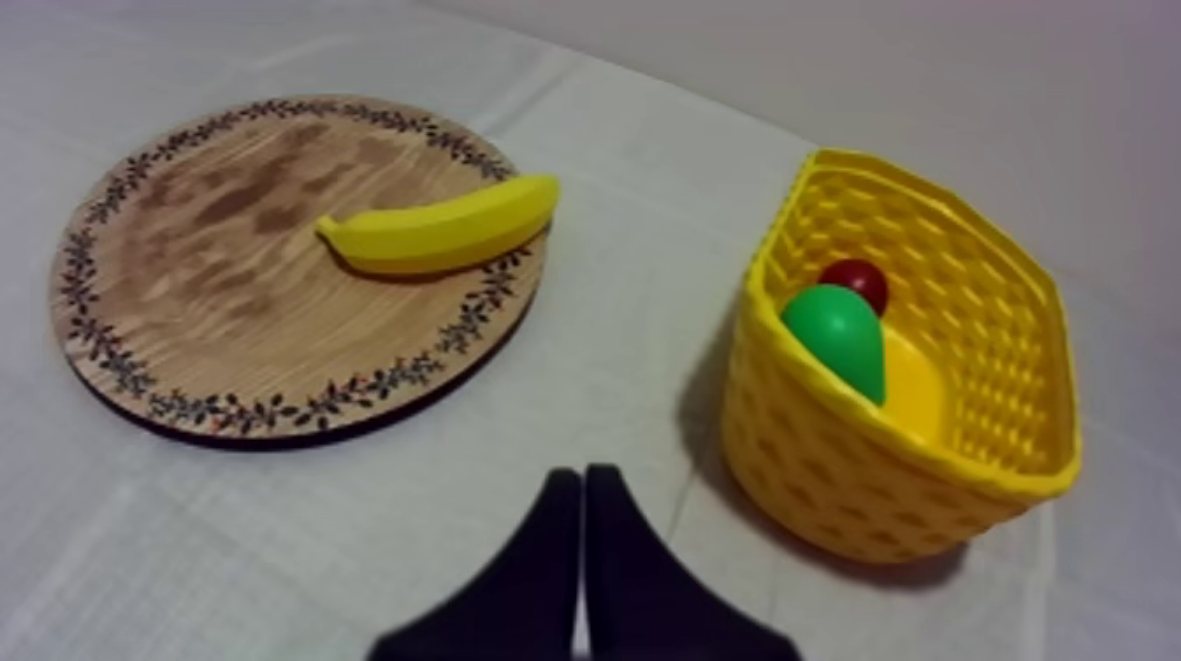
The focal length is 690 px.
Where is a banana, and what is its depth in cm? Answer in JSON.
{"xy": [449, 227], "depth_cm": 34.3}
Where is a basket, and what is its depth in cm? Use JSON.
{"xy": [985, 440], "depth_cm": 33.5}
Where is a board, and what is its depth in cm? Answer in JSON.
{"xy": [211, 299], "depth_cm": 31.9}
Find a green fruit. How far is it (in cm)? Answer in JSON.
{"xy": [837, 338], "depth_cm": 33.8}
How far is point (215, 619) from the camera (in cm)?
21.7
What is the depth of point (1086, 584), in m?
0.324
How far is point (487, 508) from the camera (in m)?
0.284
